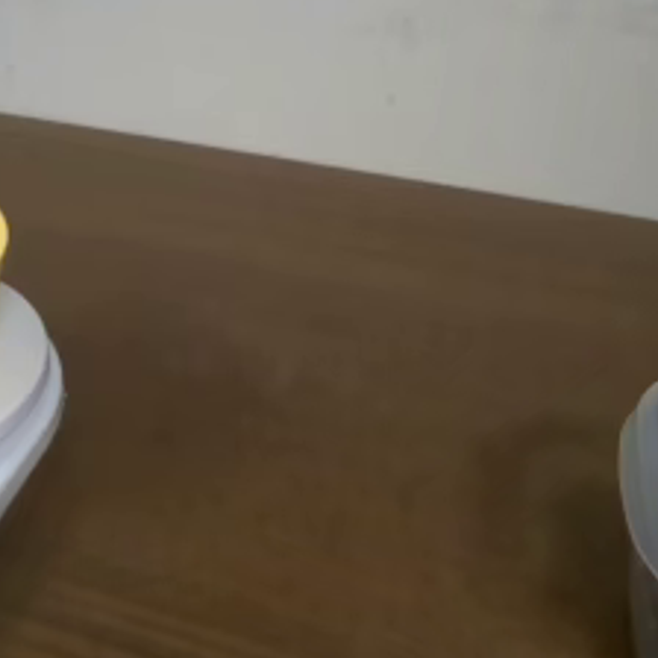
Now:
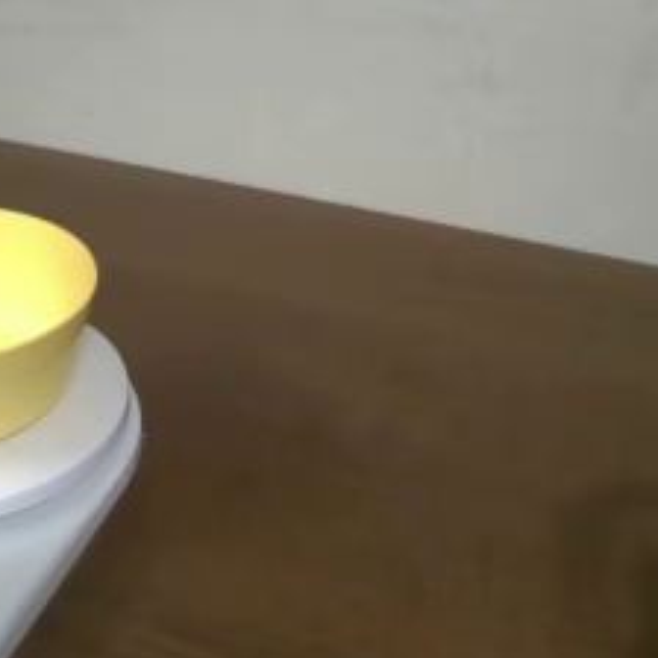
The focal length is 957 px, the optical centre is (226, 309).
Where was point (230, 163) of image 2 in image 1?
[154, 117]
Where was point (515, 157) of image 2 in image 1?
[436, 103]
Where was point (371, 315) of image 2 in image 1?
[296, 266]
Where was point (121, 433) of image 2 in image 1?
[41, 392]
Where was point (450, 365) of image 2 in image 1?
[373, 312]
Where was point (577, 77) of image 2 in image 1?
[494, 22]
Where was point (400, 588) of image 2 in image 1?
[321, 533]
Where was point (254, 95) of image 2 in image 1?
[175, 48]
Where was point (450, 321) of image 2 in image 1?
[374, 269]
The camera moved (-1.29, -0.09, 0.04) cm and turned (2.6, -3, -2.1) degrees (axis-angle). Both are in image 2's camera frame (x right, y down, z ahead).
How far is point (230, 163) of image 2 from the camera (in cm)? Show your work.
In image 1: (154, 117)
Lens distortion: small
With the camera's turn undone = (154, 117) rotated by (-2.6, 3, 2.1) degrees = (211, 161)
Parallax in x = 211 − 230 = -19 px
Pixels from centre = 211 − 226 = -15 px
Depth = (focal length × move right − pixels from centre × move ahead) ÷ parallax = (957 × (-1.29) − (-15) × 0.04) ÷ (-19) = (-1234.53 − (-0.6)) ÷ (-19) = -1233.93 ÷ (-19) = 64.9 cm
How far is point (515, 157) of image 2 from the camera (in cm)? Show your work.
In image 1: (436, 103)
Lens distortion: small
With the camera's turn undone = (436, 103) rotated by (-2.6, 3, 2.1) degrees = (494, 154)
Parallax in x = 494 − 515 = -21 px
Pixels from centre = 494 − 226 = 268 px
Depth = (focal length × move right − pixels from centre × move ahead) ÷ parallax = (957 × (-1.29) − 268 × 0.04) ÷ (-21) = (-1234.53 − 10.72) ÷ (-21) = -1245.25 ÷ (-21) = 59.3 cm
